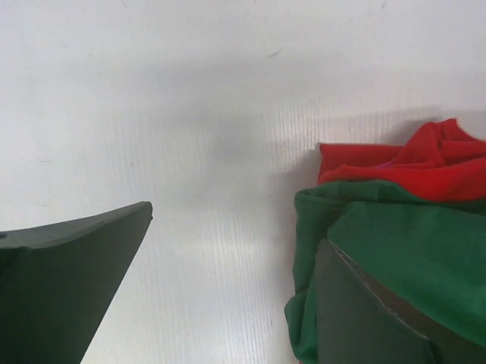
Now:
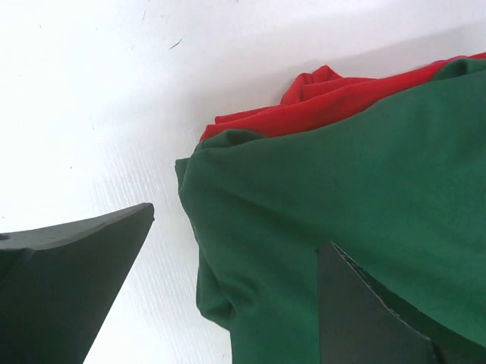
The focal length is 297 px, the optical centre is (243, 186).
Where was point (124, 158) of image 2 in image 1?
[203, 151]
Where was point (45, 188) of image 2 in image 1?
[108, 169]
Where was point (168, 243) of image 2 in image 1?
[231, 246]
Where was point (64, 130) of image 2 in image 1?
[142, 111]
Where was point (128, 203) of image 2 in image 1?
[198, 199]
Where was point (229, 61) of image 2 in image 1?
[337, 69]
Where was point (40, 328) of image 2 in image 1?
on the gripper
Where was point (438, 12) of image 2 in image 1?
out of view
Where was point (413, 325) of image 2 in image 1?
on the gripper
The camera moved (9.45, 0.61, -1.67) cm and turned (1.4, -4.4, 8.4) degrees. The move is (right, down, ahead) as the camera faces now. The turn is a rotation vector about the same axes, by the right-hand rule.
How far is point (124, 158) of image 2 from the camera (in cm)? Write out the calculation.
In image 1: (203, 151)
Lens distortion: small
Without the rotation = (203, 151) rotated by (-1.4, 4.4, -8.4) degrees = (222, 163)
Shift in x = 222 − 124 = 98 px
Pixels from centre = 222 − 243 = -21 px
Depth = (focal length × move right − pixels from centre × move ahead) / shift = (297 × 9.45 − (-21) × (-1.67)) / 98 = (2806.65 − 35.07) / 98 = 2771.58 / 98 = 28.3 cm
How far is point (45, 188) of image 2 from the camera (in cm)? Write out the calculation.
In image 1: (108, 169)
Lens distortion: small
Without the rotation = (108, 169) rotated by (-1.4, 4.4, -8.4) degrees = (134, 194)
Shift in x = 134 − 45 = 89 px
Pixels from centre = 134 − 243 = -109 px
Depth = (focal length × move right − pixels from centre × move ahead) / shift = (297 × 9.45 − (-109) × (-1.67)) / 89 = (2806.65 − 182.03) / 89 = 2624.62 / 89 = 29.5 cm
